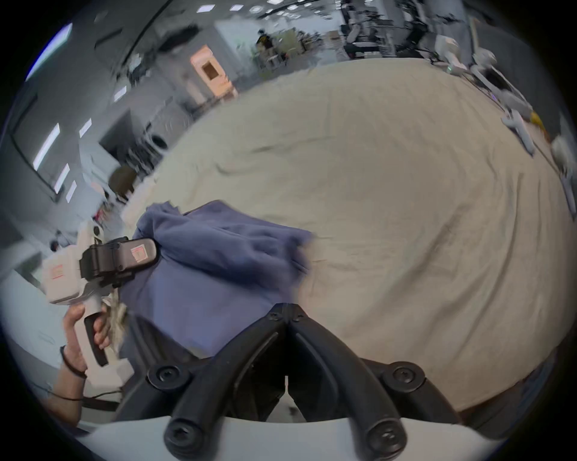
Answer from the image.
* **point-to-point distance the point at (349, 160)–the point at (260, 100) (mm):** 517
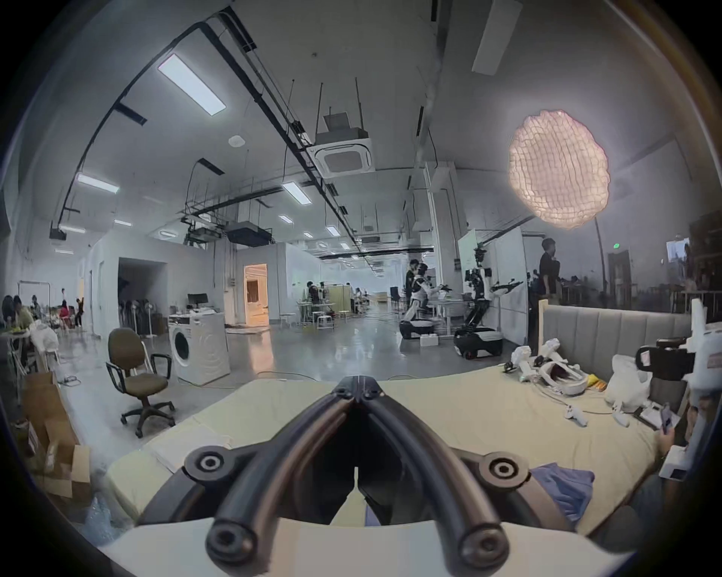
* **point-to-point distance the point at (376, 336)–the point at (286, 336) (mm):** 2393
